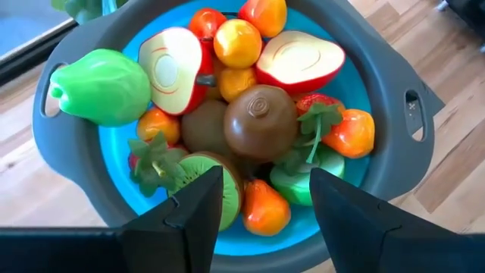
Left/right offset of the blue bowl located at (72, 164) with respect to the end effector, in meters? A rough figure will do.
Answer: Left: 0.11m
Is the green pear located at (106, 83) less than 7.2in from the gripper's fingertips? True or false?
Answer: True
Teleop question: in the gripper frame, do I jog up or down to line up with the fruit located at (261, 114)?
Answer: Up
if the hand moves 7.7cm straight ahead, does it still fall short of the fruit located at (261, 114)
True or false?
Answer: False
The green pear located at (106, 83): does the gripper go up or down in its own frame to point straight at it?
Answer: Up
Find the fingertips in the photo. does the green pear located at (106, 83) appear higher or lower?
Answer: Higher
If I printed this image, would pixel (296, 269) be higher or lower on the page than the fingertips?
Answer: Lower
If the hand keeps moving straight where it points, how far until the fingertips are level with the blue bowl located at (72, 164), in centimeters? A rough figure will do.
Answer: About 3cm
